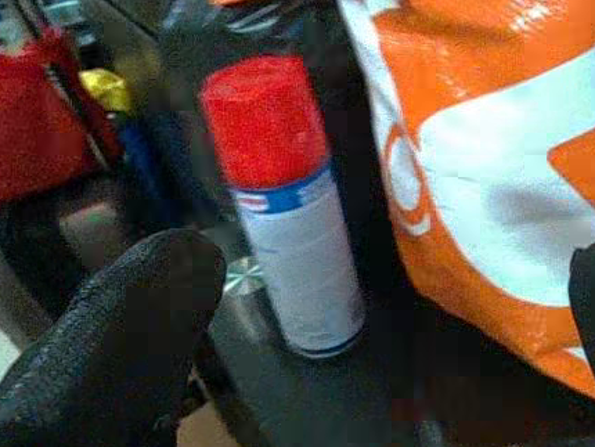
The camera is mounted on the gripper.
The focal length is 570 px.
> i need the depth for the spot at pixel (x=276, y=38)
12.7 inches.
> Find out if the spot at pixel (x=403, y=241) is farther than 8 inches from the camera
Write 1 for yes and 0 for no.
1
> how much behind the spot at pixel (x=181, y=323) is the spot at pixel (x=515, y=332)
7.1 inches.
> Please report the distance between the lens and the spot at pixel (x=354, y=356).
14.8 inches.
> Find the depth of the spot at pixel (x=379, y=318).
15.5 inches.
> From the camera, how far is the spot at pixel (x=454, y=195)?
9.8 inches.
> dist the spot at pixel (x=181, y=323) to the spot at pixel (x=454, y=195)?
7.4 inches.
> What's the distance between the spot at pixel (x=276, y=38) and the spot at pixel (x=354, y=356)?
8.2 inches.
